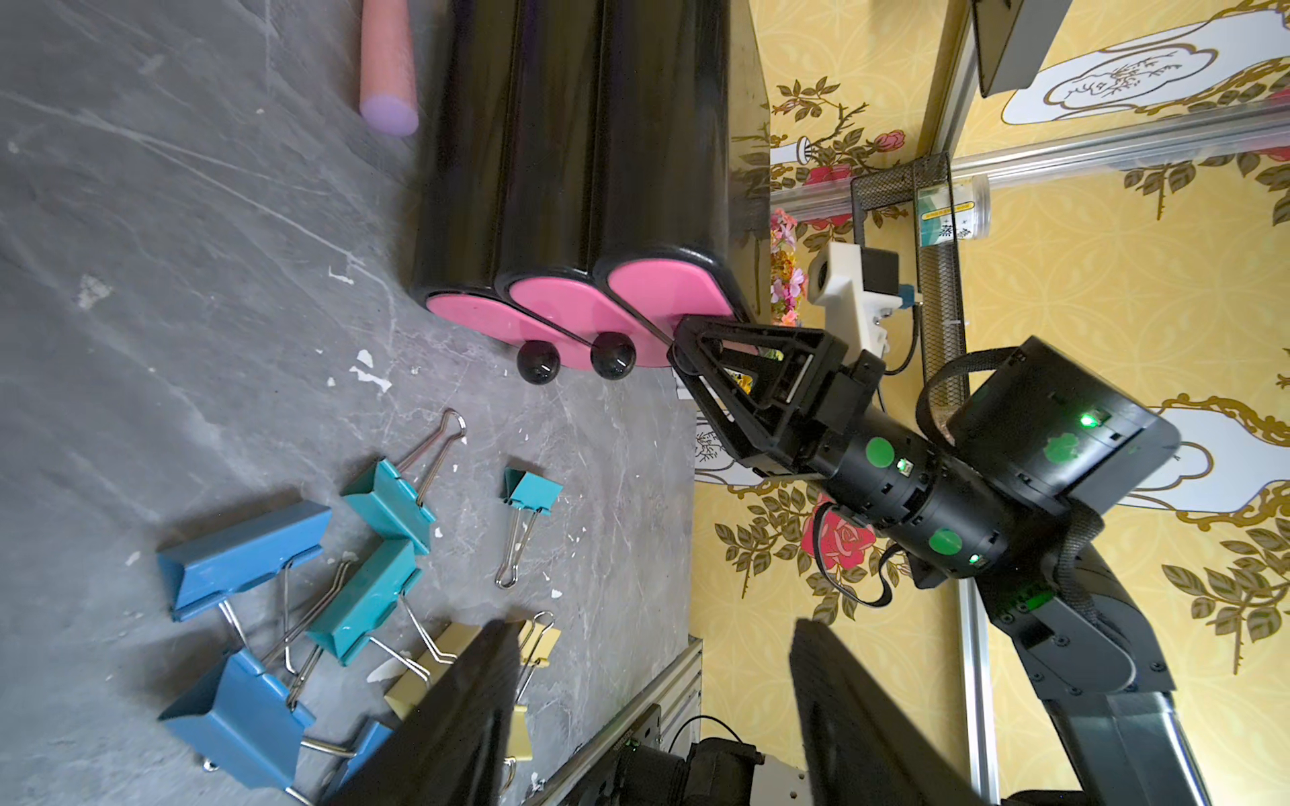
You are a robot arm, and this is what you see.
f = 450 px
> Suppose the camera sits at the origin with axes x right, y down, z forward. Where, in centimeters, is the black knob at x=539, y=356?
(-7.4, -2.2, 31.1)
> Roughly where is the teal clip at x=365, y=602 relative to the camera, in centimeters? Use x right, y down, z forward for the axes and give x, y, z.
(-13.4, 9.4, 21.2)
